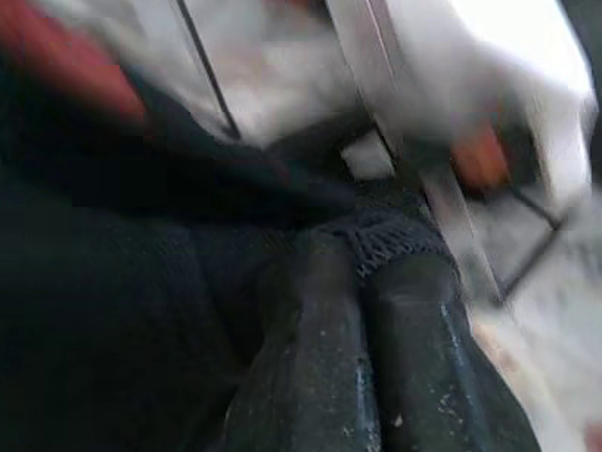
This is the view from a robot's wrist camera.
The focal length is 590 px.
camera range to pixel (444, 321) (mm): 68
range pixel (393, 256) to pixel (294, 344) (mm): 28
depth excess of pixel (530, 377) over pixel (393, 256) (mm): 782
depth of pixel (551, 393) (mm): 865
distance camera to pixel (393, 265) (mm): 84
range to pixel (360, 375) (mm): 62
